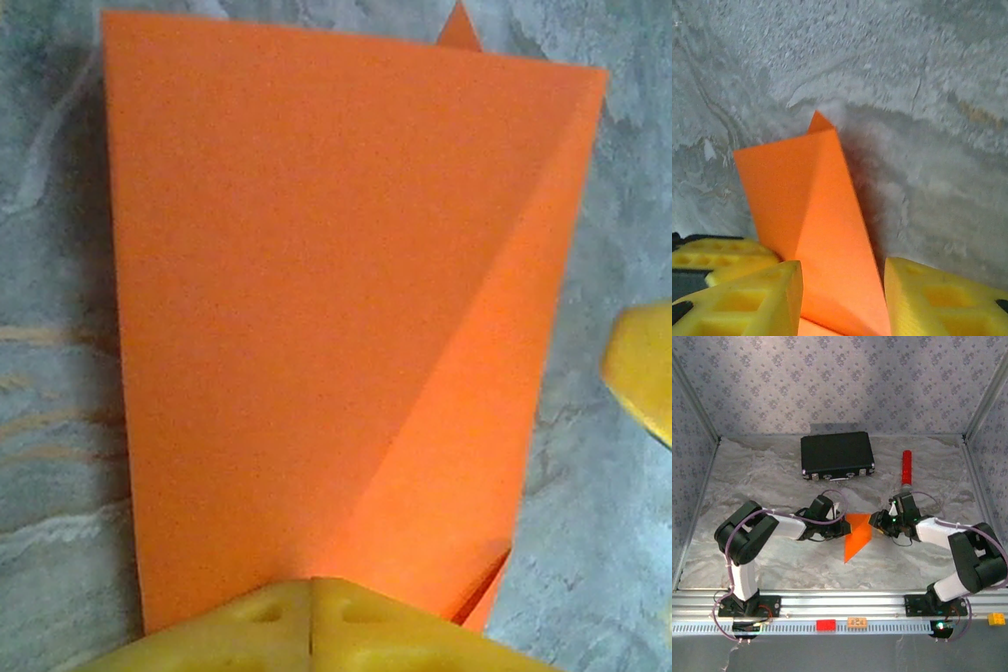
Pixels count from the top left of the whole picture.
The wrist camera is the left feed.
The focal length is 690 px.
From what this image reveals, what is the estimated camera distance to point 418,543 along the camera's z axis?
114mm

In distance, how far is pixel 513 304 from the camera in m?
0.12

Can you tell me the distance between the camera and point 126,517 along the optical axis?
0.07 m

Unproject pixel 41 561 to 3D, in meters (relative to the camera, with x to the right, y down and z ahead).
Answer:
(-0.029, 0.022, 0.065)

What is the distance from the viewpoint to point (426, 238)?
95 mm

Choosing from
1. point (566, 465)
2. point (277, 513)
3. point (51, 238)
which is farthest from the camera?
point (566, 465)

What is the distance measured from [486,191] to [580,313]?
0.255ft

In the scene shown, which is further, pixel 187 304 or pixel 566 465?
pixel 566 465

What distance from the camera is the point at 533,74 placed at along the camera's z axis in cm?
10.7

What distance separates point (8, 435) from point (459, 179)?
68 mm

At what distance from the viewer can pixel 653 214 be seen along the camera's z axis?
0.21m

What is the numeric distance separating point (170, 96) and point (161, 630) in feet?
0.18

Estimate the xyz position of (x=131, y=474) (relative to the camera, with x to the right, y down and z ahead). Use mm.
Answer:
(-21, 14, 69)

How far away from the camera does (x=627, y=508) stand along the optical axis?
0.750ft

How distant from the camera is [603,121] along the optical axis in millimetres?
165

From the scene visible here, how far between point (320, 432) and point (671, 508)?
24.4 cm
